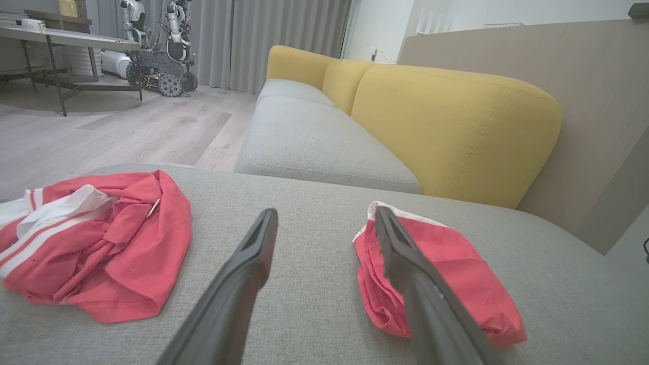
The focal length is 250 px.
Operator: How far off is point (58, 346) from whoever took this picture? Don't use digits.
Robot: One hundred seventy-four millimetres
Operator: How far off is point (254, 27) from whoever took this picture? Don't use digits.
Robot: Three thousand fifty-seven millimetres
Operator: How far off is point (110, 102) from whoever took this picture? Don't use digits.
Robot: One thousand eight hundred thirty-four millimetres
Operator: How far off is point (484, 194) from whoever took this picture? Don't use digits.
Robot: Seven hundred forty-two millimetres
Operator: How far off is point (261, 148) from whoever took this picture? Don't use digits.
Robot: Seven hundred four millimetres
